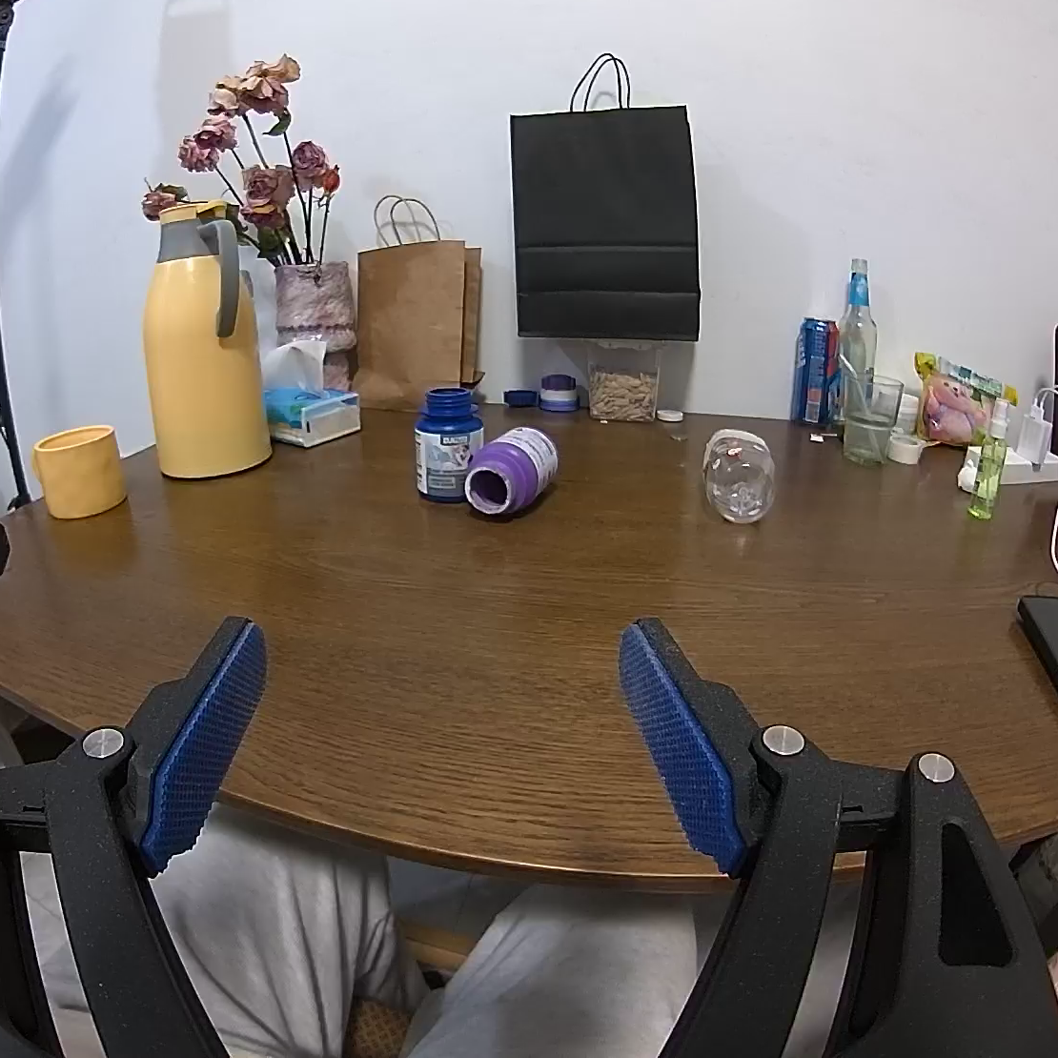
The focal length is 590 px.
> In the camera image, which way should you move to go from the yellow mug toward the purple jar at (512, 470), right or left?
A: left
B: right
B
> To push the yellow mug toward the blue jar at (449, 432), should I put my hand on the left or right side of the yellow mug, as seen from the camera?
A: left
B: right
A
